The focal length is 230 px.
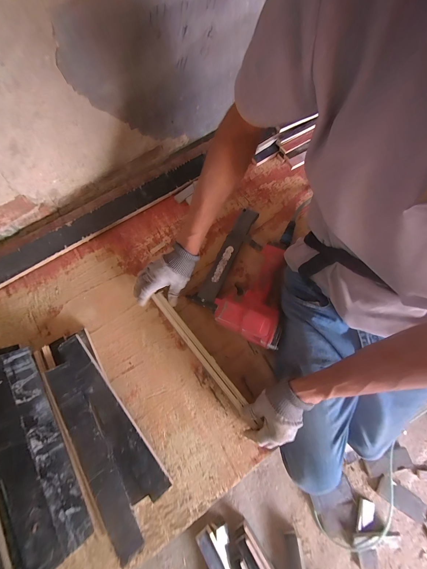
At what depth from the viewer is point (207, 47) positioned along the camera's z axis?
601 millimetres

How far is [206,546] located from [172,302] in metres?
1.069

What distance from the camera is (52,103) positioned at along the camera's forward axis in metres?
0.475

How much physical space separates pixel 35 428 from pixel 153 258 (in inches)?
17.16

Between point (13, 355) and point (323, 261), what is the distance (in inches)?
25.84

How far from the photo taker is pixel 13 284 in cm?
59.4

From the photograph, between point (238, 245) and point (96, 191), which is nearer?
point (238, 245)

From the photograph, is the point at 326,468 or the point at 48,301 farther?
the point at 48,301

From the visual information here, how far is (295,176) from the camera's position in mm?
729

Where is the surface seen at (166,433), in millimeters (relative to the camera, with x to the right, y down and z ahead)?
(-103, 326, 505)

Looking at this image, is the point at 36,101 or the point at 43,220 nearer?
the point at 36,101

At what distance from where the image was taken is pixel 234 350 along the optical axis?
0.551 m

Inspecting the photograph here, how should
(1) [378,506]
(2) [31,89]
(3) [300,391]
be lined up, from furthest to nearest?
(1) [378,506] → (2) [31,89] → (3) [300,391]

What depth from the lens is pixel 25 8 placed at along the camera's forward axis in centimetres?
41.1

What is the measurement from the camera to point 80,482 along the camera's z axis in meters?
0.425

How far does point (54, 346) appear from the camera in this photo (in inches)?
20.58

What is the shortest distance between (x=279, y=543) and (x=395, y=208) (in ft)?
4.494

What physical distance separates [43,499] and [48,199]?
68.3cm

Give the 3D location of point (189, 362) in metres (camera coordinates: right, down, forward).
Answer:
(-0.056, 0.186, 0.549)

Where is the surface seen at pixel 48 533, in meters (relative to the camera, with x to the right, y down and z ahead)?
(-0.279, 0.421, 0.389)

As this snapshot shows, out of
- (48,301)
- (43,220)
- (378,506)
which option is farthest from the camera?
(378,506)

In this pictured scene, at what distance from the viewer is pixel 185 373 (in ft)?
1.781

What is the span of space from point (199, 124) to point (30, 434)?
0.917m
